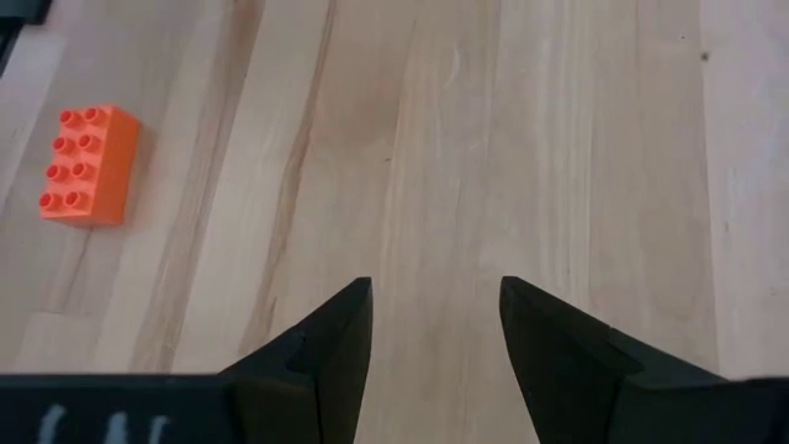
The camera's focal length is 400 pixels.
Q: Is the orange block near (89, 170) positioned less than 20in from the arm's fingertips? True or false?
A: true
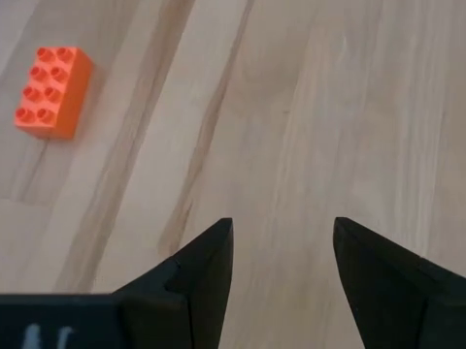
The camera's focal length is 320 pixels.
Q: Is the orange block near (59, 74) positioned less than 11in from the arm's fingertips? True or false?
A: true
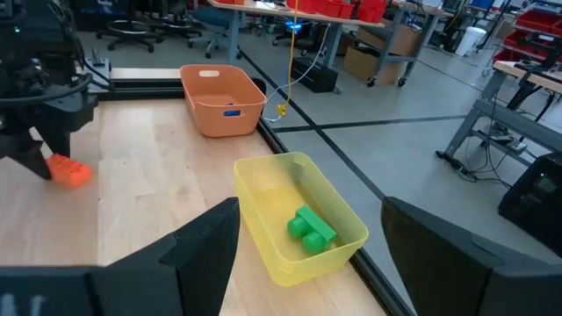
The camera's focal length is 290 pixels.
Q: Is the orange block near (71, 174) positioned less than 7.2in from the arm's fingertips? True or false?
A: false
